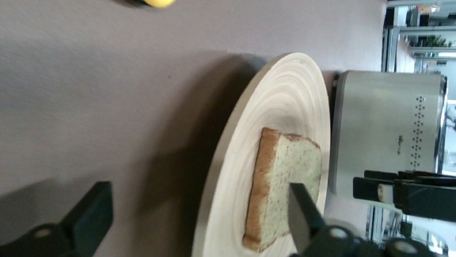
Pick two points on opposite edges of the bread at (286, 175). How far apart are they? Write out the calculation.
Actual span ~ 9.2 cm
Edge pixels: (276, 238), (294, 134)
Span in pixels = sqrt((294 - 276)**2 + (238 - 134)**2) = 106 px
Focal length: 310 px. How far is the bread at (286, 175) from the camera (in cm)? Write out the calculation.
Distance from the camera = focal length * actual span / span in pixels = 310 * 9.2 / 106 = 26.9 cm
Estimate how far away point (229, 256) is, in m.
0.23
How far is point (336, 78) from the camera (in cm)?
57.5
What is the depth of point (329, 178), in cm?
58.7
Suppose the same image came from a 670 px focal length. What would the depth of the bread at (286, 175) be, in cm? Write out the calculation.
Distance from the camera = focal length * actual span / span in pixels = 670 * 9.2 / 106 = 58.2 cm
